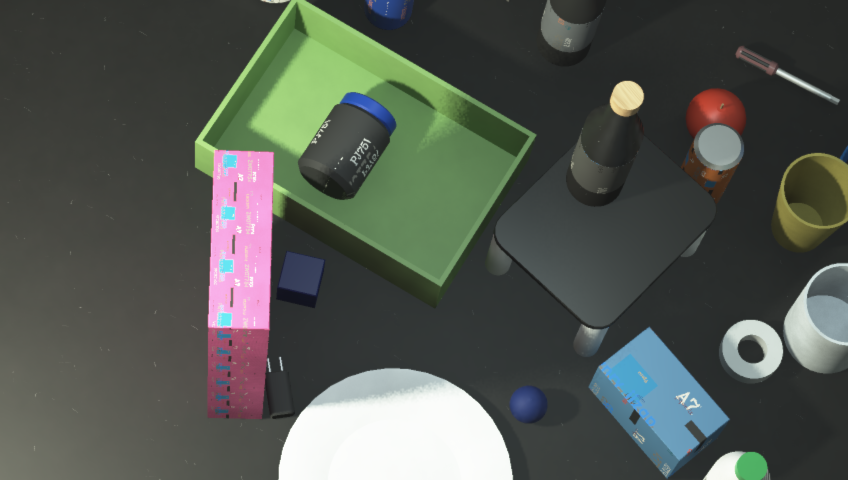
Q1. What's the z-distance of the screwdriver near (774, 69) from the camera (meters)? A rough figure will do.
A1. 2.9 meters.

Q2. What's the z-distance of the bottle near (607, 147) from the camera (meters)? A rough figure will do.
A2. 2.6 meters.

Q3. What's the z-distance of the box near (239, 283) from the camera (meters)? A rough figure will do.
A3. 2.5 meters.

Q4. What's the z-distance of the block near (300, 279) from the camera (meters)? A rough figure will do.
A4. 2.8 meters.

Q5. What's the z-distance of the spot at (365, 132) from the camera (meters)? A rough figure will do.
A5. 2.8 meters.

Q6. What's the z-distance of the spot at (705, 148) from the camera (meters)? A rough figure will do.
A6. 2.8 meters.

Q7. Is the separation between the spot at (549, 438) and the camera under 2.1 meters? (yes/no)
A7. No.

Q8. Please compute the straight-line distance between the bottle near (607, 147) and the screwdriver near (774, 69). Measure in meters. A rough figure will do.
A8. 0.4 meters.

